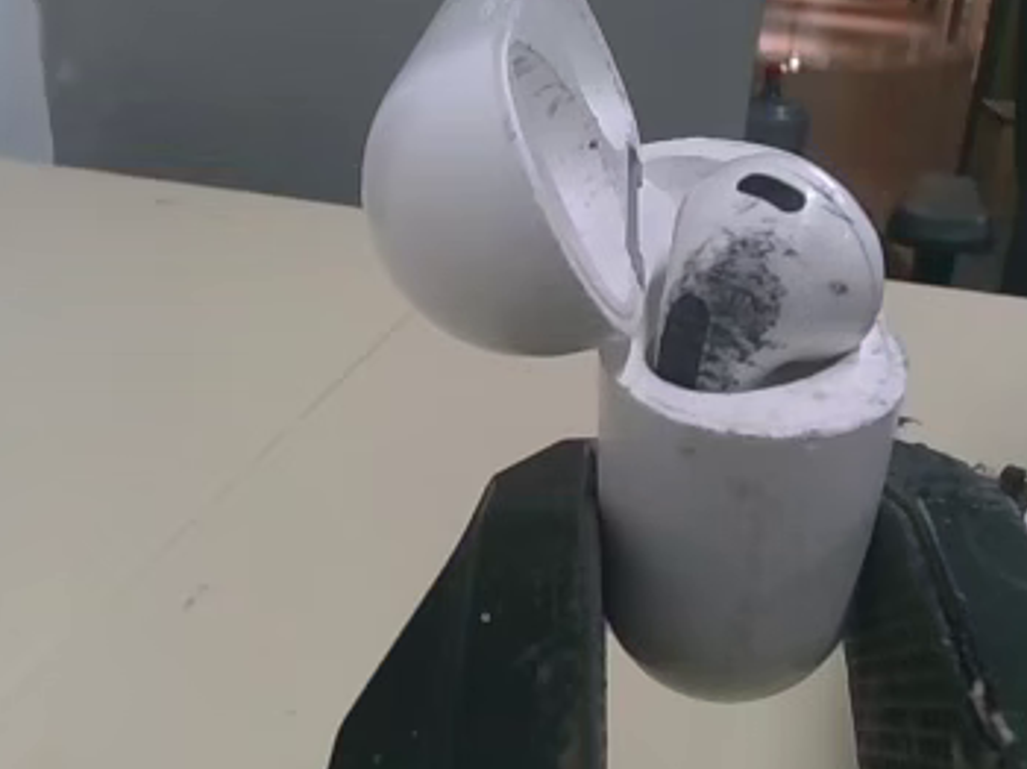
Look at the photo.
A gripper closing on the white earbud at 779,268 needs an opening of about 1.4 cm.
